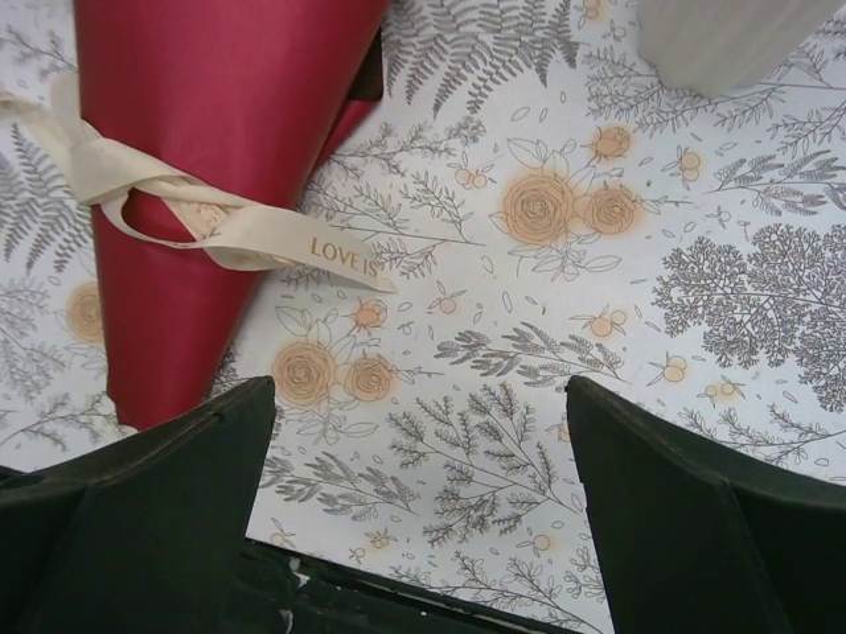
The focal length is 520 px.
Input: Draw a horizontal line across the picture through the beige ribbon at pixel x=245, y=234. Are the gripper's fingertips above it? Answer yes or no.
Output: no
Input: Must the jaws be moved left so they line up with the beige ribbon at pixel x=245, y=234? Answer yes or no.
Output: yes
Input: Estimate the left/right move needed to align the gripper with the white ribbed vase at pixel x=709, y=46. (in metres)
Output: right: 0.138 metres
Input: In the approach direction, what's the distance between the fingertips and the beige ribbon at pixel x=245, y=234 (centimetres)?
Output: about 11.0 centimetres
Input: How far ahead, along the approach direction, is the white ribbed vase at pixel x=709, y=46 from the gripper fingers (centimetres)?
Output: about 18.1 centimetres
